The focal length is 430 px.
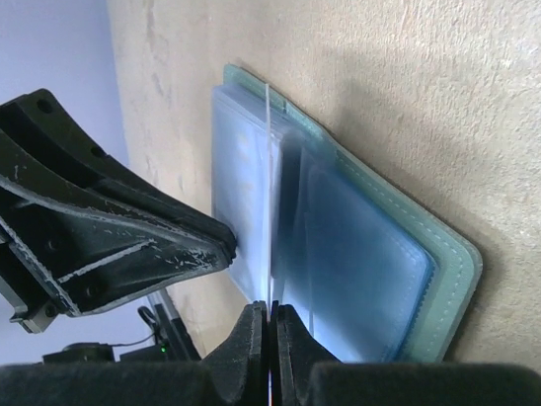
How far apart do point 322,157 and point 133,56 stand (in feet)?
1.322

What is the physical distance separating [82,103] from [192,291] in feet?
1.303

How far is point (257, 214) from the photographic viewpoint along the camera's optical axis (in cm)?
17.8

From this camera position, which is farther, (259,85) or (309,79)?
(259,85)

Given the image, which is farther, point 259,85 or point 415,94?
point 259,85

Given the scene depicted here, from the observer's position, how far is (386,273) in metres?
0.121

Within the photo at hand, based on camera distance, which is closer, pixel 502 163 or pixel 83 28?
pixel 502 163

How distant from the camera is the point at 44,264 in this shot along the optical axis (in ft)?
0.647

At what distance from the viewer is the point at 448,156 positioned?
0.104 m

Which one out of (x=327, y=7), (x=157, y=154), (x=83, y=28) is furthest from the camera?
(x=83, y=28)

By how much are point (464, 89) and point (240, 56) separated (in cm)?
13.5

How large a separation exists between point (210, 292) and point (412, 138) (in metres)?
0.257

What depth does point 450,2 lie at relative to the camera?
0.316 feet

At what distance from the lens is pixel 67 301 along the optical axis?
207 mm

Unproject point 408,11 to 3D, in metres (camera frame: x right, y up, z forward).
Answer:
(0.035, 0.048, 0.108)

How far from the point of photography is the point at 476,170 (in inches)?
3.82

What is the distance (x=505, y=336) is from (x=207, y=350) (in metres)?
0.327

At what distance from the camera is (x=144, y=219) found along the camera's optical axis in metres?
0.190

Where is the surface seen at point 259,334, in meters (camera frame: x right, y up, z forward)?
(-0.003, -0.035, 0.112)

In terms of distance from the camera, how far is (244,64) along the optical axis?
0.681 feet

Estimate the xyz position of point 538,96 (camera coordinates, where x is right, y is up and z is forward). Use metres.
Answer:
(0.052, 0.021, 0.082)

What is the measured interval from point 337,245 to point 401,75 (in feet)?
0.190

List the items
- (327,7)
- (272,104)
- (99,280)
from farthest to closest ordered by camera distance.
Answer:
(99,280)
(272,104)
(327,7)
